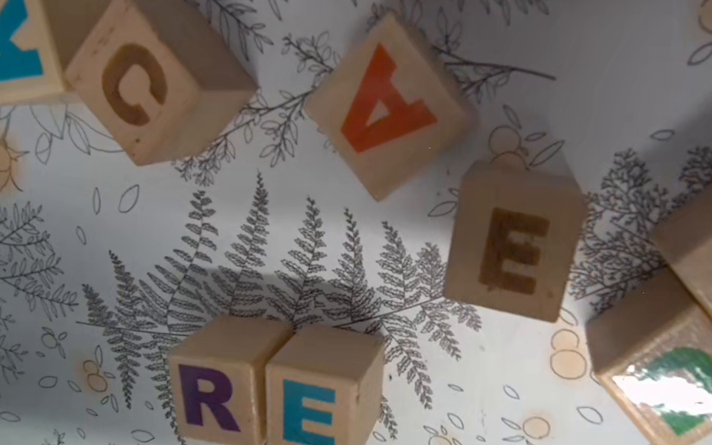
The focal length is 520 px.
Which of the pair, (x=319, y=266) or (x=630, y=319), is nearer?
(x=630, y=319)

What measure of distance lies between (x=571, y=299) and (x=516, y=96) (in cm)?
5.8

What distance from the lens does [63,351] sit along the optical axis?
0.22m

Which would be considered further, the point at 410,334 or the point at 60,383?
the point at 60,383

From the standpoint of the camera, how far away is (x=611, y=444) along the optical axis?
154 millimetres

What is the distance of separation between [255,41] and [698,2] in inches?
4.71

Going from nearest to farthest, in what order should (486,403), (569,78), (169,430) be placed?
(569,78), (486,403), (169,430)

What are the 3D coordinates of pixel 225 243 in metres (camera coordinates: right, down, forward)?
(-0.044, 0.008, 0.183)

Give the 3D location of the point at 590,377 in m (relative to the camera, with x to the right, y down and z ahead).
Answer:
(0.074, 0.046, 0.152)

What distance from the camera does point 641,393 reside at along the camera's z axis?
11.9 centimetres

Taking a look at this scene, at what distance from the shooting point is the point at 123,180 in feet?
0.62

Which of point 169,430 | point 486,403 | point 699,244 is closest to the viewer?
point 699,244

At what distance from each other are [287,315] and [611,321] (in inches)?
4.15

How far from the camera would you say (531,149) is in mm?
144

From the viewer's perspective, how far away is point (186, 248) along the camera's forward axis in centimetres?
18.8

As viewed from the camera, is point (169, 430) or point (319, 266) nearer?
point (319, 266)

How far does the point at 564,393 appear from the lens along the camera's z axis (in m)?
0.16

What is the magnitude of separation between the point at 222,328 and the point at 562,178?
116 millimetres

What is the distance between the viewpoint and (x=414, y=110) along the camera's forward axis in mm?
124

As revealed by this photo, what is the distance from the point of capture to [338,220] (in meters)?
0.17

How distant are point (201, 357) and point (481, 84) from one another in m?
0.11

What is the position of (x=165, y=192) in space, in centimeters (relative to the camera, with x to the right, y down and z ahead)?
(-6.4, -0.8, 18.5)

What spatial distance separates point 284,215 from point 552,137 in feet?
0.28
